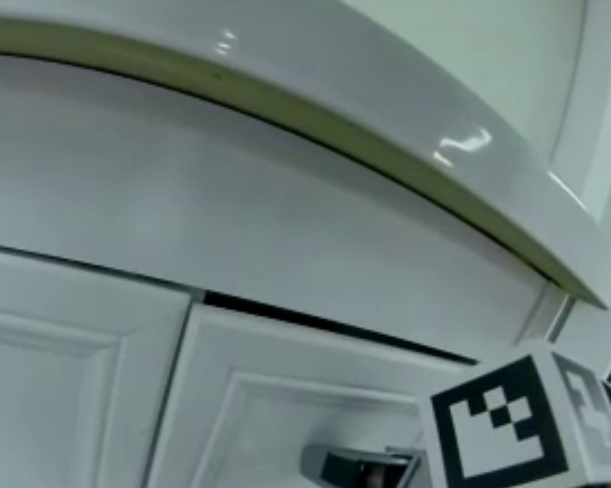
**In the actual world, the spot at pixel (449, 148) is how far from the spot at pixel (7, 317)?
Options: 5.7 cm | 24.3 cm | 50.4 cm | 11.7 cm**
24.3 cm

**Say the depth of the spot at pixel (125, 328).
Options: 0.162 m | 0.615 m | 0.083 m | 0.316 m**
0.162 m

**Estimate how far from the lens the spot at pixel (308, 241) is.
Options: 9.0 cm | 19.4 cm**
19.4 cm

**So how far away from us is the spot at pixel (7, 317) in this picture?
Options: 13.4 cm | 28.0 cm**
13.4 cm

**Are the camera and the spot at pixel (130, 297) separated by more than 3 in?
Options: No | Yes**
Yes

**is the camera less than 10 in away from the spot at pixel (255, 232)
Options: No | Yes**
Yes

